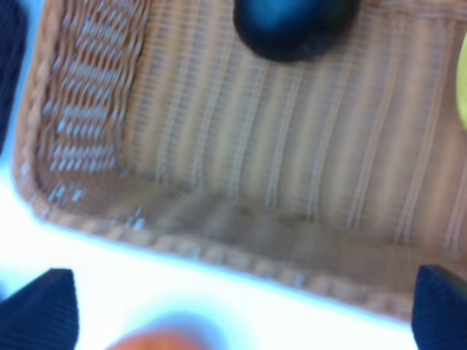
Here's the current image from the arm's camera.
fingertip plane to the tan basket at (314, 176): 133 millimetres
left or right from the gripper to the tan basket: right
